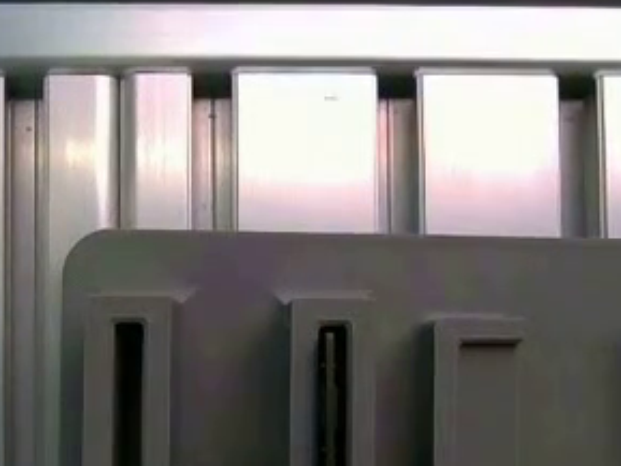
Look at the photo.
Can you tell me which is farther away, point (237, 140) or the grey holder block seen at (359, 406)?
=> Point (237, 140) lies farther out.
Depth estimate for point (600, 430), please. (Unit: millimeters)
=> Approximately 174 millimeters.
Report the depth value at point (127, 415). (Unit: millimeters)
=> Close to 148 millimeters.
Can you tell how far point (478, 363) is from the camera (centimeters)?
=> Close to 16.5 centimeters.
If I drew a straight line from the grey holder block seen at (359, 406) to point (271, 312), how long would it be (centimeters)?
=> Around 3.2 centimeters.
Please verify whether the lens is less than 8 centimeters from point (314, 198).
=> No.
